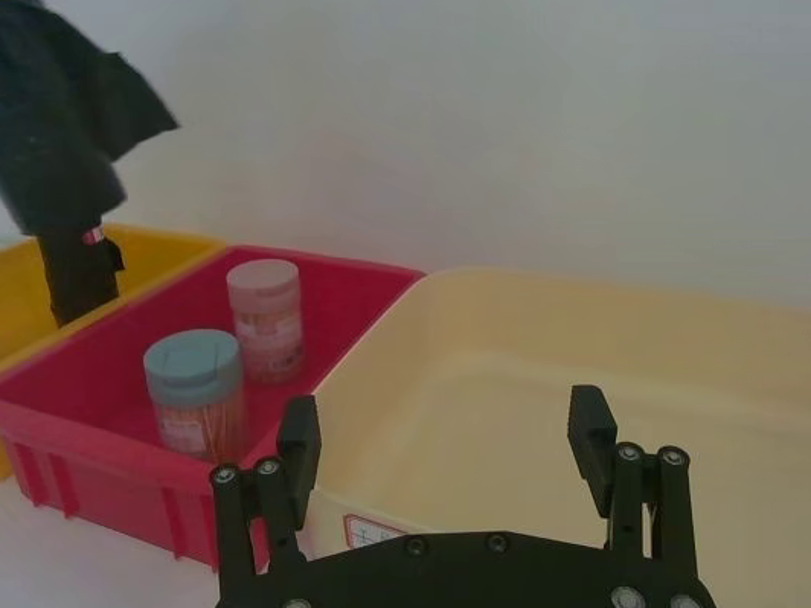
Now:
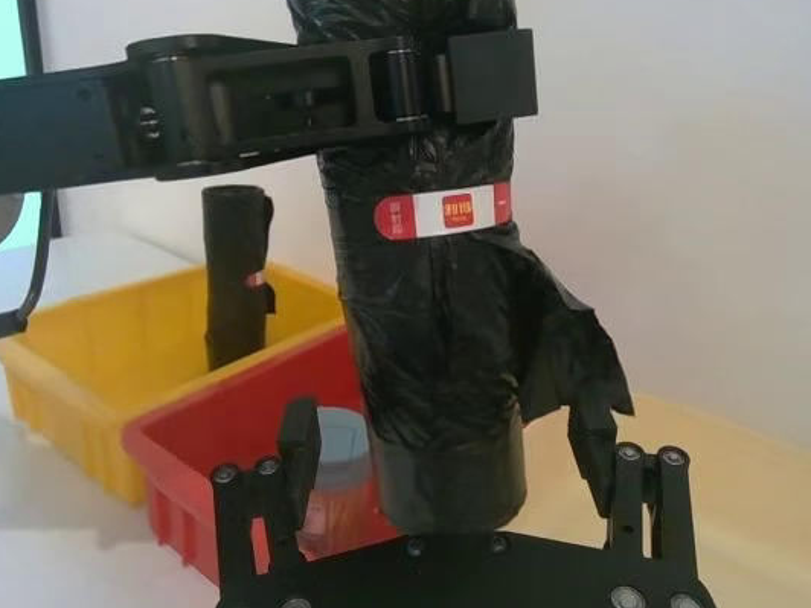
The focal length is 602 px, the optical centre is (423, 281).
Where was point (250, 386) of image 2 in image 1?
[106, 334]
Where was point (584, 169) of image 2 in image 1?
[405, 72]
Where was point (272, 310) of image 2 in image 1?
[119, 266]
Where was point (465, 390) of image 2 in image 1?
moved
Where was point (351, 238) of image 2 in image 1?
moved
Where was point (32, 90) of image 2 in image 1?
out of view
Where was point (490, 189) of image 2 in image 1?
moved
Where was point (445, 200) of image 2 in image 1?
moved
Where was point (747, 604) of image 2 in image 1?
hidden
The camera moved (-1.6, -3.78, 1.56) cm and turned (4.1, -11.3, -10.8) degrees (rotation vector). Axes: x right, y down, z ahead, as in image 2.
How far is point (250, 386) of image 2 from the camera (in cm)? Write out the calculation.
In image 1: (106, 334)
Lens distortion: small
Corrected for the turn = (106, 334) rotated by (-4.1, 11.3, 10.8) degrees = (236, 326)
Shift in y = 326 - 386 = -60 px
Pixels from centre = 326 - 281 = 45 px
Depth = (focal length · move down - pixels from centre · move ahead) / shift = (602 · (-3.78) - 45 · 1.56) / (-60) = (-2275.56 - 70.2) / (-60) = -2345.76 / (-60) = 39.1 cm
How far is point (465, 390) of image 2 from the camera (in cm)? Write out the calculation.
In image 1: it moved, so can't triangulate
Estimated depth ≈ 15.0 cm
